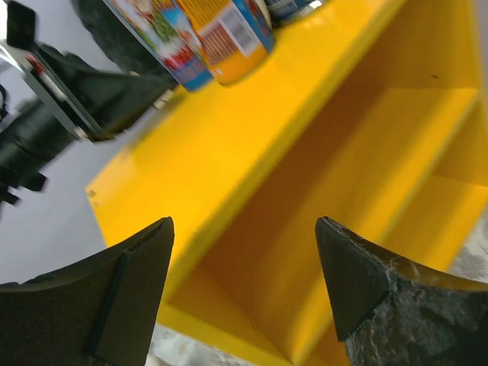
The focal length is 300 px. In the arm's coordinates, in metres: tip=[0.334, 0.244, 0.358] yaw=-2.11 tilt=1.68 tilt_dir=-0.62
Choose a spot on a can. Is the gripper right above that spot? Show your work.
Can: at (232, 30)
Going straight down, the gripper lands at: (361, 328)
Error right in the image: about 0.021 m, ignoring height (the point only appears left of the landing spot because of the viewpoint)
Error up in the image: about 0.158 m
Image right, in the arm's axes = (cos(yaw), sin(yaw)) = (cos(-2.11), sin(-2.11)) = (-0.513, -0.858)
Image up, in the arm's axes = (-sin(yaw), cos(yaw)) = (0.858, -0.513)
Move = error right * image right + error up * image up = 0.021 * (-0.513, -0.858) + 0.158 * (0.858, -0.513) = (0.125, -0.099) m
New position = tip + move = (0.334, 0.244) + (0.125, -0.099) = (0.459, 0.145) m
Length of the move = sqrt(0.125^2 + (-0.099)^2) = 0.159 m
Lined up (within 0.02 m)? 0.159 >= 0.02, so no
